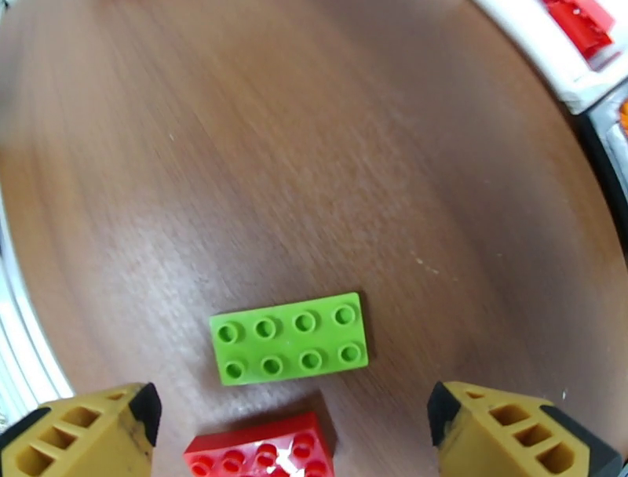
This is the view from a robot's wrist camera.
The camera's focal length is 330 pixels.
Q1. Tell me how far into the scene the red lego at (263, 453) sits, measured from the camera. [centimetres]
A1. about 11.5 cm

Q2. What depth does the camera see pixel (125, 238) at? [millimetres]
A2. about 146 mm

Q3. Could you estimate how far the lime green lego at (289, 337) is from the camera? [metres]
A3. about 0.131 m

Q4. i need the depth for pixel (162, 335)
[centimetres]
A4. about 14.2 cm

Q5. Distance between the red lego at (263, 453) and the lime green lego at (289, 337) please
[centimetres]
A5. about 5.3 cm

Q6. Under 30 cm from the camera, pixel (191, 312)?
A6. yes

